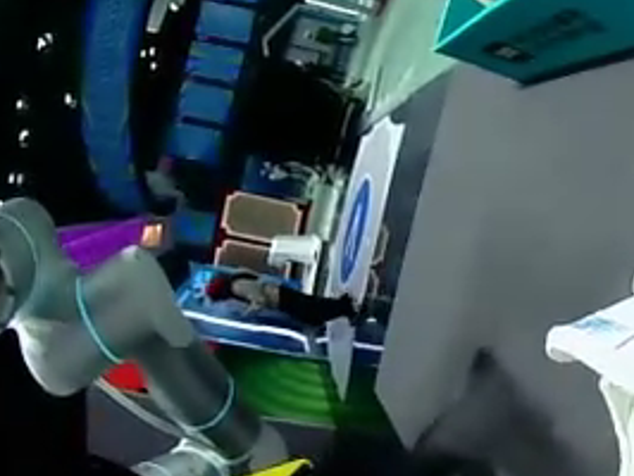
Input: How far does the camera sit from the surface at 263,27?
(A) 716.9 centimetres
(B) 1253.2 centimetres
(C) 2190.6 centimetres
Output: A
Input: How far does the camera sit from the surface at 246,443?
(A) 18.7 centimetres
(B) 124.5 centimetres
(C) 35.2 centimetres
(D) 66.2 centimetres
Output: D
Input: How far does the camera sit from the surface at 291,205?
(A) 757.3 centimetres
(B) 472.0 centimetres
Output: A
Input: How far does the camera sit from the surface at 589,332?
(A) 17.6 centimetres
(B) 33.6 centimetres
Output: A
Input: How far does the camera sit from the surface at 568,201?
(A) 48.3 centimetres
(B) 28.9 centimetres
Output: A
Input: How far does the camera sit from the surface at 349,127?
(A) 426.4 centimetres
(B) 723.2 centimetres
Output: B
